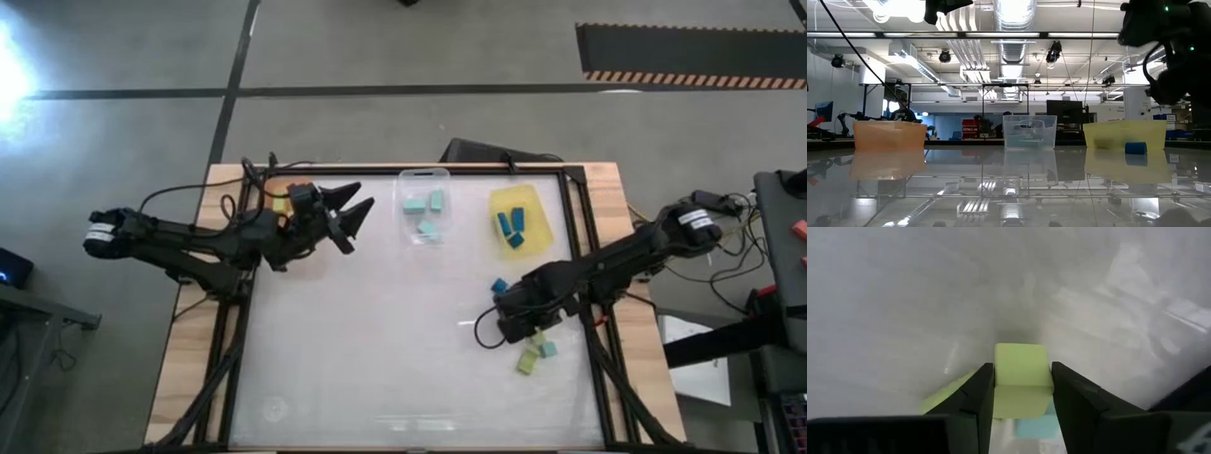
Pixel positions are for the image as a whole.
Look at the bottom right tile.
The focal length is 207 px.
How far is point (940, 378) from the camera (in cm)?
15.5
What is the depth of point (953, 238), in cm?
9.7
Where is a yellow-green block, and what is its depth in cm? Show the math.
Position in the image: (1022, 367)
Endpoints: (1022, 418), (1024, 344)
Size in the image = √((1024 − 1022)² + (418 − 344)²) = 74 px
Actual size ≈ 4.1 cm
Distance from the camera = focal length × actual size ÷ size in the image = 207 × 4.1 ÷ 74 = 11.5 cm
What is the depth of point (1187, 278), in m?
0.11
